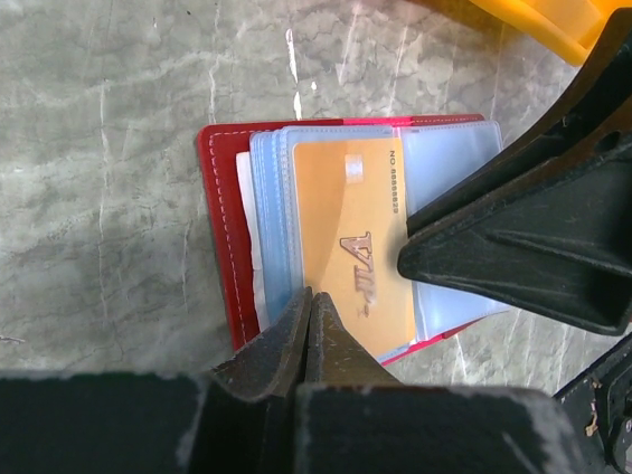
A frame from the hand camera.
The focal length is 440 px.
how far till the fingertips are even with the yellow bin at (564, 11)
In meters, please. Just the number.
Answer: 0.140
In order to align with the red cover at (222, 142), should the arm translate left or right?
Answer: left
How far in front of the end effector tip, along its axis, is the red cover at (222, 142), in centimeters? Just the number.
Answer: 3.3
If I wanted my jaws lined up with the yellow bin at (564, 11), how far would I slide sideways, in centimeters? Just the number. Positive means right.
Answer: +11.6
